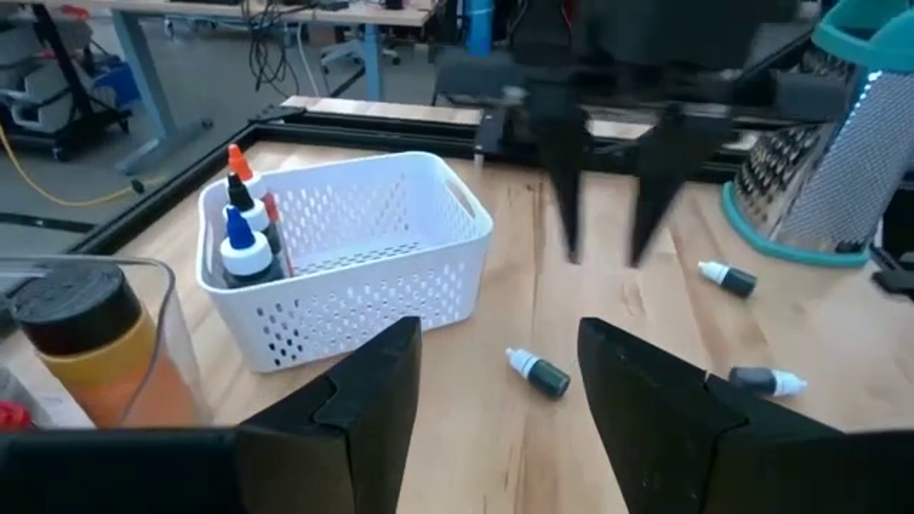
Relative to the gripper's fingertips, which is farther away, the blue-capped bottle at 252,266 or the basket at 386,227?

The basket.

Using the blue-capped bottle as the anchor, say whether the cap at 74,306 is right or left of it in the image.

Left.

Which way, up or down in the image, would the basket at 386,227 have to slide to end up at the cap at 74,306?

Down.

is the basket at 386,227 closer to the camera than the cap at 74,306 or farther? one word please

Farther.

